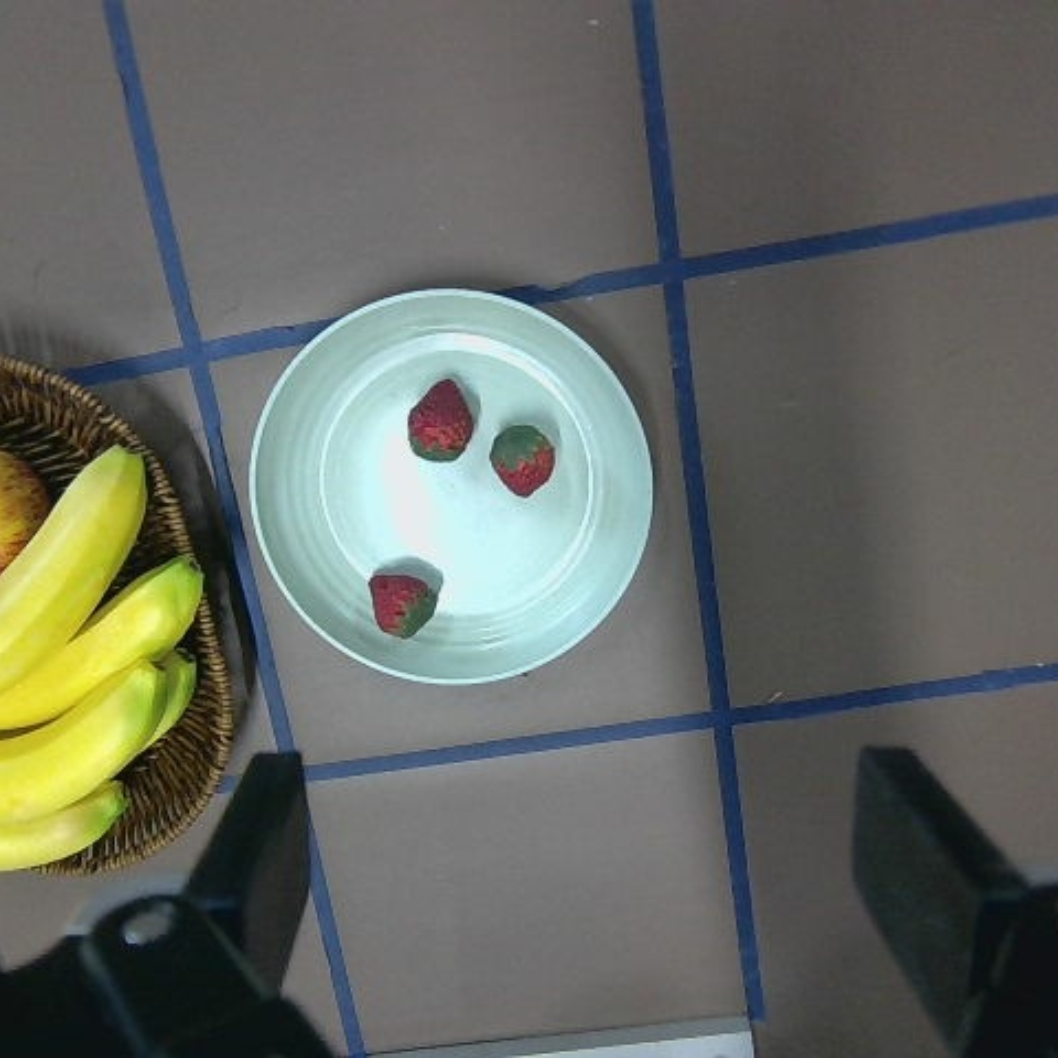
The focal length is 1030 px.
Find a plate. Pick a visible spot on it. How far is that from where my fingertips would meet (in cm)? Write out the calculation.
Where the fingertips would meet: pixel (581, 776), depth ≈ 15.9 cm
Plate: pixel (530, 571), depth ≈ 53.4 cm
Forward = object depth - fingertip depth = 53.4 - 15.9 = 37.5 cm
Right of the fingertips ≈ 0.0 cm
Down from the fingertips ≈ -1.5 cm
Straight-line distance = √(forward² + right² + down²) = √(37.5² + 0.0² + (-1.5)²) = 37.5 cm
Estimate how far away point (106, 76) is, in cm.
48.5
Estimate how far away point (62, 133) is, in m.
0.49
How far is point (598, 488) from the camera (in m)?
0.52
